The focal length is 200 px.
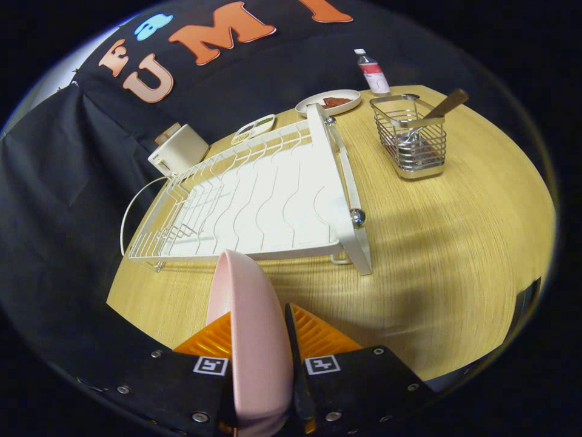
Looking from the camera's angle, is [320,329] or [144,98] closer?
[320,329]

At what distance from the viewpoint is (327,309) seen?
0.180m

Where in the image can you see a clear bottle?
(372, 71)

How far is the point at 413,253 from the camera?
17.3cm

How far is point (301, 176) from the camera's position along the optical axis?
0.322 meters

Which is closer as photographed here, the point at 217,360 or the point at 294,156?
the point at 217,360

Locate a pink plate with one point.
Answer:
(248, 321)

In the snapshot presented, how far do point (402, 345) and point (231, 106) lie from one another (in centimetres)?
94.2

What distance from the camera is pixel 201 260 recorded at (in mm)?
219

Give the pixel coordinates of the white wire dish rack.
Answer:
[260,201]

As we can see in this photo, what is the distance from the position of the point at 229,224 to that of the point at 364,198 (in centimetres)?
22.0

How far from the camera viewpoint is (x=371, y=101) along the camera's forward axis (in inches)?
8.19

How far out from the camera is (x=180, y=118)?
724 millimetres

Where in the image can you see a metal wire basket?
(411, 142)

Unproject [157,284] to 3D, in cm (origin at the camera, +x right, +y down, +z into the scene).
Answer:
(-27.1, 15.6, 32.1)

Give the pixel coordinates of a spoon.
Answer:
(444, 107)

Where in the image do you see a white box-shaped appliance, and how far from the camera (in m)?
[177, 152], 0.546 m

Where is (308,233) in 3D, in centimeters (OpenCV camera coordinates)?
(2.3, 2.1, 24.7)

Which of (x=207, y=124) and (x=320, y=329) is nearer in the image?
(x=320, y=329)

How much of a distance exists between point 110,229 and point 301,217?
3.478ft

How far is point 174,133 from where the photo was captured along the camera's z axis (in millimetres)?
569

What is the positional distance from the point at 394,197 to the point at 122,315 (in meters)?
0.648

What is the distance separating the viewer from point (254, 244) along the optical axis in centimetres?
27.3
